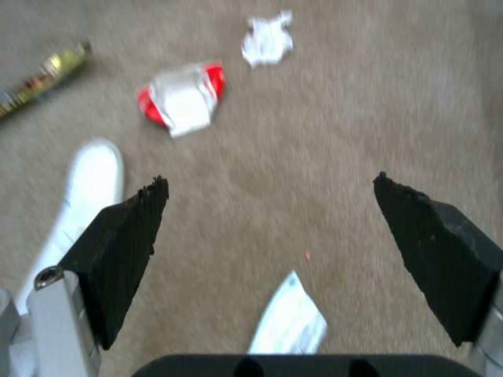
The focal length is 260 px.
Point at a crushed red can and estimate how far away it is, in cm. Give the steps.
Pixel: (181, 98)
Opposite edges: (141, 112), (223, 89)
Apparent span = sqrt((223 - 141)**2 + (112 - 89)**2) = 85 px
Actual span ~ 13.8 cm
Depth = focal length * actual span / apparent span = 260 * 13.8 / 85 = 42.2 cm
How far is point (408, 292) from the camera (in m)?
0.316
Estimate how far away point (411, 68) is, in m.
0.481
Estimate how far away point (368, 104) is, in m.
0.446
